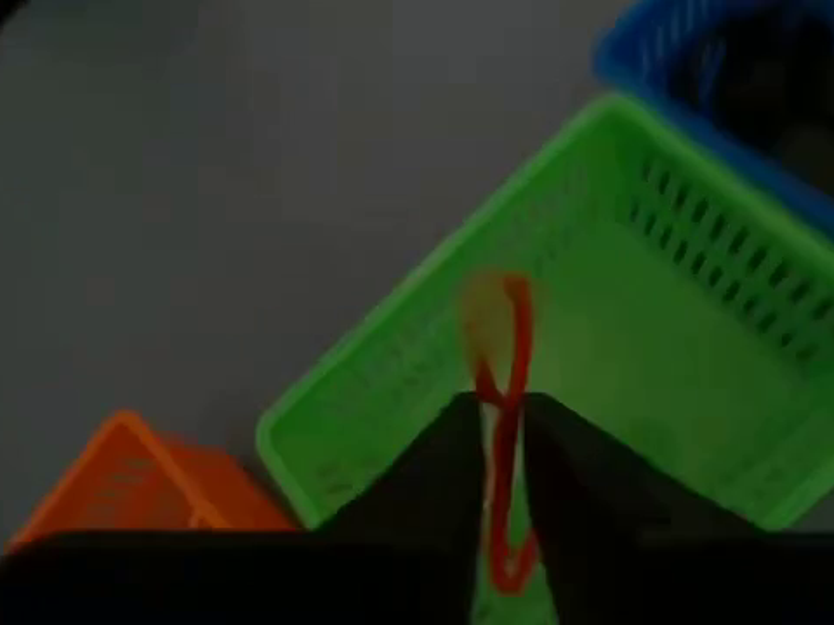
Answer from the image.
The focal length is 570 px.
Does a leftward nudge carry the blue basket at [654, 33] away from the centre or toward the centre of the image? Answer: Toward the centre.
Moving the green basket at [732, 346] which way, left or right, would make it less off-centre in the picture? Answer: Left.
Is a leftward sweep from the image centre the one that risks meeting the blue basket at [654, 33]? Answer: No.
